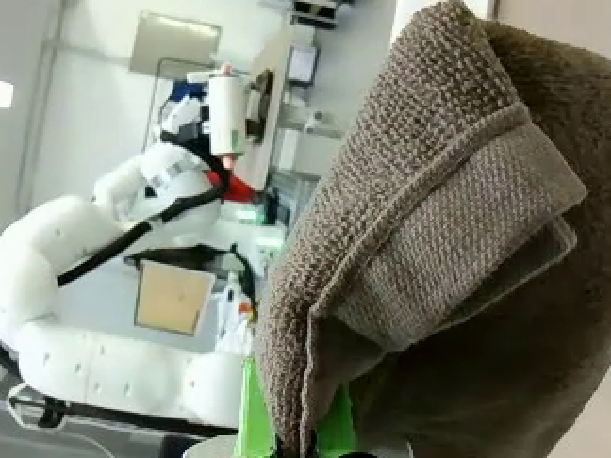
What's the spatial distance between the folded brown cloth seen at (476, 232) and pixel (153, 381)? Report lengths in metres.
About 0.908 m

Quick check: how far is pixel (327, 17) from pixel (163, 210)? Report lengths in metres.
About 4.409 m

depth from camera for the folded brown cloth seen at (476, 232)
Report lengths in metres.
About 0.105 m

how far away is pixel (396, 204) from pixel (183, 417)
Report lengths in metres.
About 0.939 m

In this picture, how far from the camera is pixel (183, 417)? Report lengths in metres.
About 0.984 m

